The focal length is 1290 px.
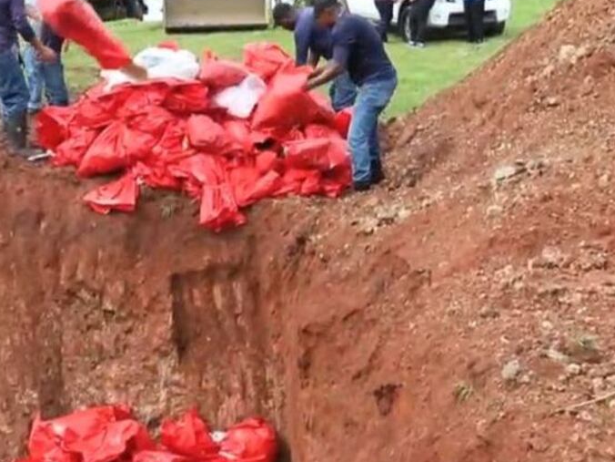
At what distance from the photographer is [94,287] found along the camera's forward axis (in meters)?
8.87

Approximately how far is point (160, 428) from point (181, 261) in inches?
44.9

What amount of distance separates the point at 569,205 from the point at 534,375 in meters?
2.17

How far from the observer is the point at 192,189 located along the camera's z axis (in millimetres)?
8835

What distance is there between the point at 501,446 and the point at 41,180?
4.99 meters

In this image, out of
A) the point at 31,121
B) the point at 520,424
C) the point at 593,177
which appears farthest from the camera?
the point at 31,121

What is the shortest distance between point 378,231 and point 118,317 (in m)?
2.13

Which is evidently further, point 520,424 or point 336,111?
point 336,111

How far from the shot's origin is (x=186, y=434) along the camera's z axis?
8.26m

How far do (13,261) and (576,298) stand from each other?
14.3 ft

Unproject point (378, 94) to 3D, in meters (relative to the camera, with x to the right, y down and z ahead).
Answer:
(0.48, -0.94, 8.90)

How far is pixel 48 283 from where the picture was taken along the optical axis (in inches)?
350

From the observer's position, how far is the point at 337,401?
6867mm

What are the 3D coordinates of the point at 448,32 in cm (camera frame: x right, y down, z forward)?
(199, -279, 1830)

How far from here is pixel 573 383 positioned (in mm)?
5121

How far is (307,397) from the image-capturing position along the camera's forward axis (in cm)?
742

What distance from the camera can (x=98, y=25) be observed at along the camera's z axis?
371 inches

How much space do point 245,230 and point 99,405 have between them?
1.59 m

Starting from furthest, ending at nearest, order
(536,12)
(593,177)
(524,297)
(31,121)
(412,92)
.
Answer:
(536,12) → (412,92) → (31,121) → (593,177) → (524,297)

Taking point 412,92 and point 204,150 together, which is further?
point 412,92

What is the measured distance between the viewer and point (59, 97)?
10498 millimetres

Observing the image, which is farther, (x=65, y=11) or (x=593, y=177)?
(x=65, y=11)

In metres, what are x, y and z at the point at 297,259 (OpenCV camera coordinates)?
(-0.07, 0.18, 8.23)
